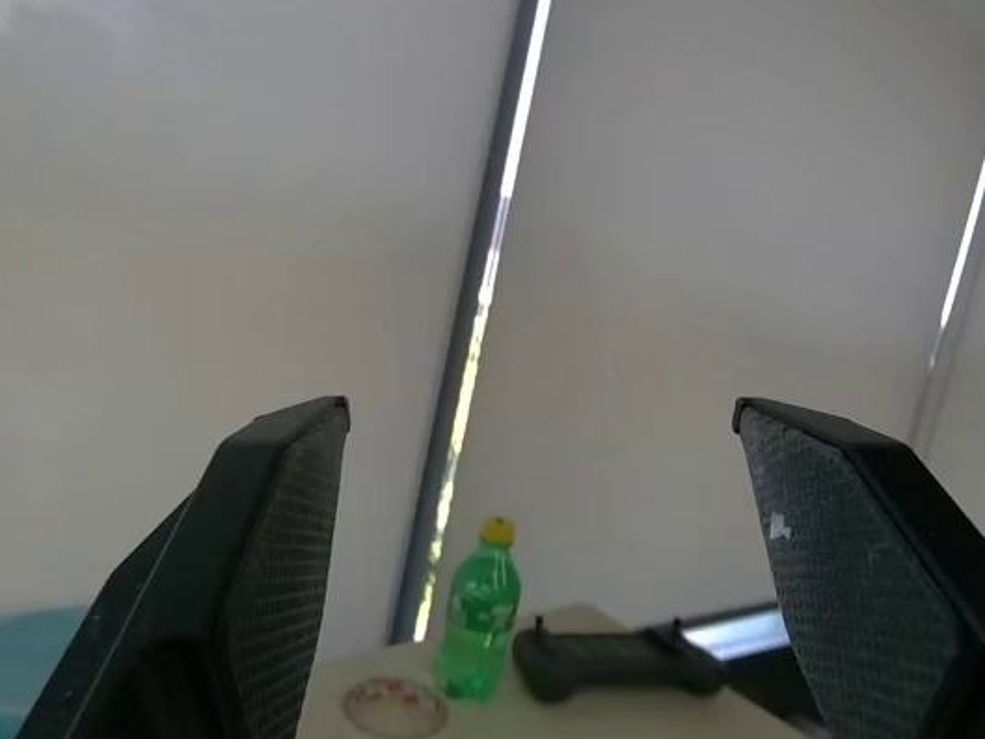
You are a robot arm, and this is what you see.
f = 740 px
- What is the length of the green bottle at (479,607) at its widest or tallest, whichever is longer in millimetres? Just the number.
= 160
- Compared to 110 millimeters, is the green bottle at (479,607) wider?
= no
